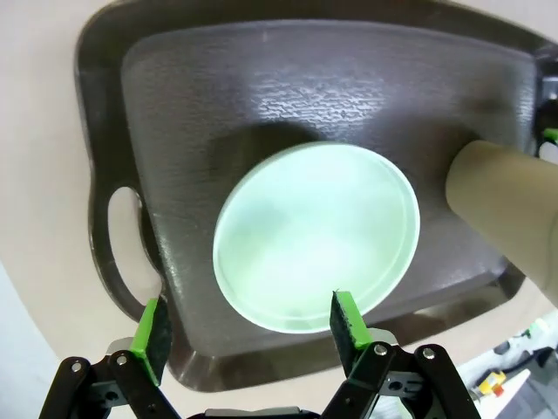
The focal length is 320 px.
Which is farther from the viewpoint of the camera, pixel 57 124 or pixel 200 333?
pixel 200 333

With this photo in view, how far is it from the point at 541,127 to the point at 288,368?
342 mm

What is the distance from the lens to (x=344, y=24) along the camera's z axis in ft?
0.544

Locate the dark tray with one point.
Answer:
[262,87]

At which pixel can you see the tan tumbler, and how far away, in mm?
[510, 210], 165 mm

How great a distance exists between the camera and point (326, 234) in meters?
0.196

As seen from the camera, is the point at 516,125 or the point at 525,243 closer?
the point at 525,243

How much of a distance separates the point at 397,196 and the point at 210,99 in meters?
0.118

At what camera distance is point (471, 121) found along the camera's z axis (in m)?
0.212

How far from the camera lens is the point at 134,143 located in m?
0.172

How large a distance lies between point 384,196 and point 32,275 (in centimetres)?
25.9

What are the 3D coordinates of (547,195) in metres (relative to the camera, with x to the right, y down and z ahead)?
(0.161, -0.012, 0.139)

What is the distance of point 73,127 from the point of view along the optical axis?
160mm

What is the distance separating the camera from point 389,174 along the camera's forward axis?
0.153m

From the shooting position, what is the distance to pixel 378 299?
0.601ft

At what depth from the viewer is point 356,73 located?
0.593ft

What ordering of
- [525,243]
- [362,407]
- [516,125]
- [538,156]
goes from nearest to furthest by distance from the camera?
[362,407] < [525,243] < [516,125] < [538,156]

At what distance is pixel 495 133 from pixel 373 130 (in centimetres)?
12.6

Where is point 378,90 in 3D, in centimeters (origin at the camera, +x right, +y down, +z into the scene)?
(6.5, -8.0, 18.8)
